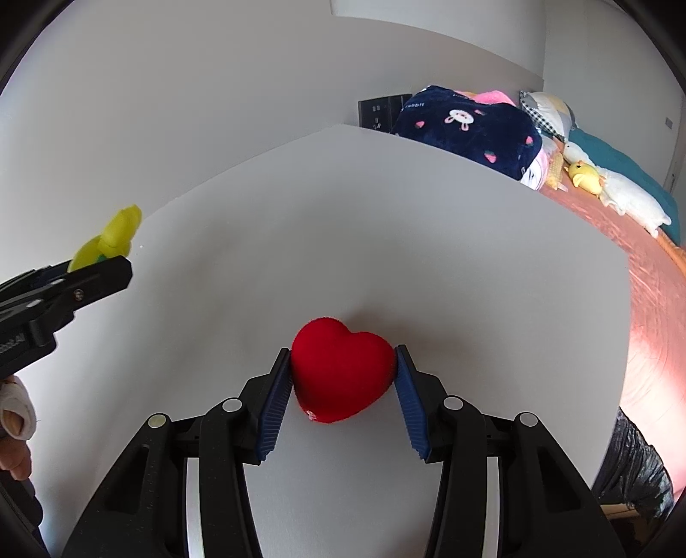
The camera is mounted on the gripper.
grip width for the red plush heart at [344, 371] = 1.6 inches
